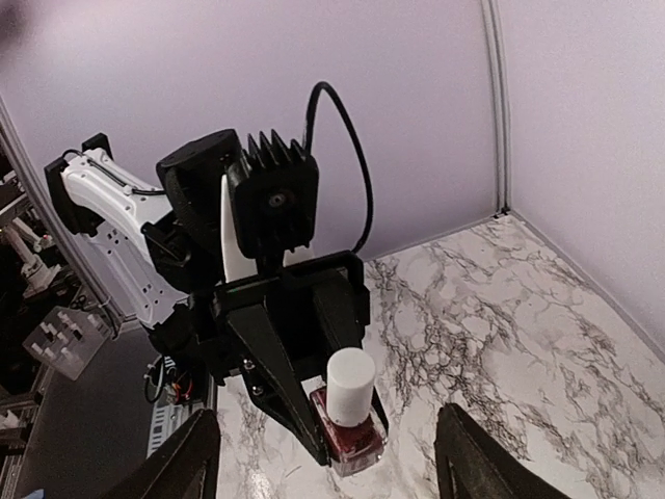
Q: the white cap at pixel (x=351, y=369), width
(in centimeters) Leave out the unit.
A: 1.4
